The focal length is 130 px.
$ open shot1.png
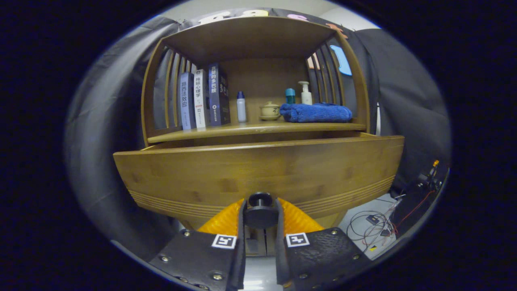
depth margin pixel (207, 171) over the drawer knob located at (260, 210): 0.024 m.
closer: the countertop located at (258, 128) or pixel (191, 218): Pixel (191, 218).
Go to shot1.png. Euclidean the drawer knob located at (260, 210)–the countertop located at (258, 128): 0.162 m.
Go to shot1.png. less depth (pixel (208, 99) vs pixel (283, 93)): Pixel (208, 99).
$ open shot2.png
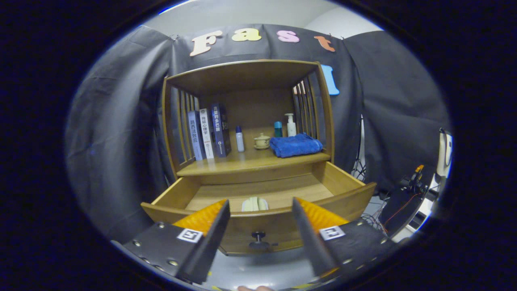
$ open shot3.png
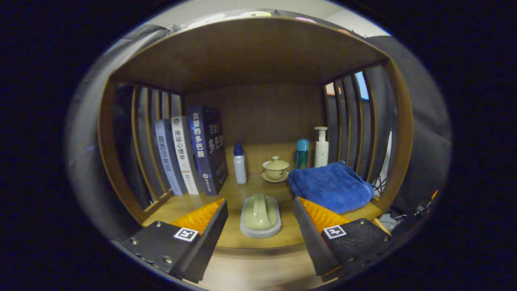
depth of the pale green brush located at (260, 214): 0.191 m.
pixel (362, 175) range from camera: 0.260 m.
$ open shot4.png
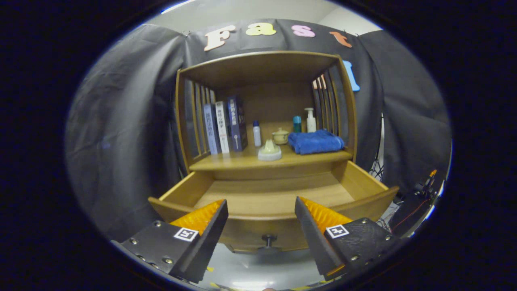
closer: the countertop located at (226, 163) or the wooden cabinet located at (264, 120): The countertop.
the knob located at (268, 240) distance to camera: 0.178 m.
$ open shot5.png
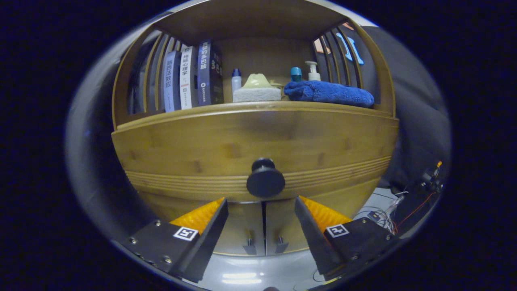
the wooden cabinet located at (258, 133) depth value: 0.129 m.
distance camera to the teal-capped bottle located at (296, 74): 0.338 m.
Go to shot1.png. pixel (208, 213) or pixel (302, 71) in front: Pixel (208, 213).
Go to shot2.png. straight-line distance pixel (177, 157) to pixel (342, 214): 0.511 m.
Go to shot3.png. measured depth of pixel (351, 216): 0.191 m.
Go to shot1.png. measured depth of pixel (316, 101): 0.486 m.
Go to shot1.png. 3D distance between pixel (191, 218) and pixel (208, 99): 0.428 m.
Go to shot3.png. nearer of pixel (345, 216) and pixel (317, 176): Pixel (345, 216).
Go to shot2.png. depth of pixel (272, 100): 0.688 m.
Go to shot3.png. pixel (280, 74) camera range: 0.318 m.
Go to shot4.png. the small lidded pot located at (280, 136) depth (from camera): 0.575 m.
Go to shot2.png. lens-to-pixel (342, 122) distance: 0.822 m.
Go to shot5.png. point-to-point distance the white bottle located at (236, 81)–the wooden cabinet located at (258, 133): 0.312 m.
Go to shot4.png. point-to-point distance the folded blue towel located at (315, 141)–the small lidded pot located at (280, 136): 0.205 m.
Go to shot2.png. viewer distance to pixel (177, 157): 0.386 m.
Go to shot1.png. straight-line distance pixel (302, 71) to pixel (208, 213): 0.699 m.
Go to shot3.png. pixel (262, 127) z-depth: 0.450 m.
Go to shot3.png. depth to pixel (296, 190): 0.280 m.
